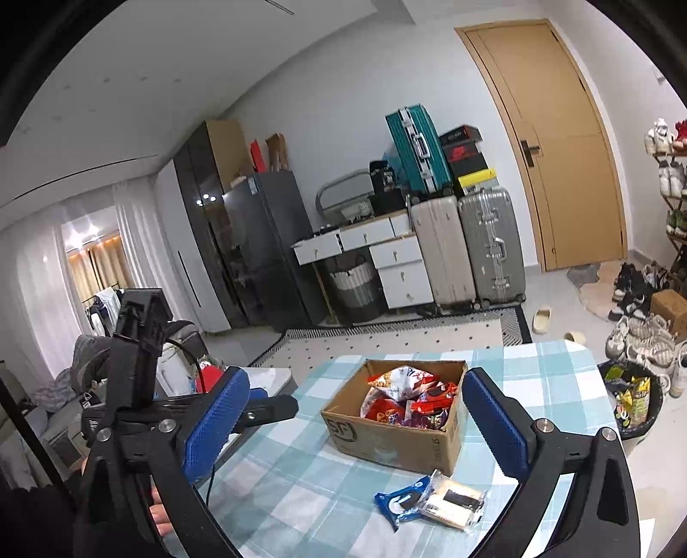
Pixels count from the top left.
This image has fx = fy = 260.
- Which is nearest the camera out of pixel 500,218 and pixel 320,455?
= pixel 320,455
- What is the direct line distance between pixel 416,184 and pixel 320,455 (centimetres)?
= 163
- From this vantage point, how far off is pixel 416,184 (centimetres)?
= 159
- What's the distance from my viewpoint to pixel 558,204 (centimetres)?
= 157
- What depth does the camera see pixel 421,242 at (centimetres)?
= 168
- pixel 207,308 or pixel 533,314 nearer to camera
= pixel 533,314
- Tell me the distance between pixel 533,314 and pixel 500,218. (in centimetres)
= 62
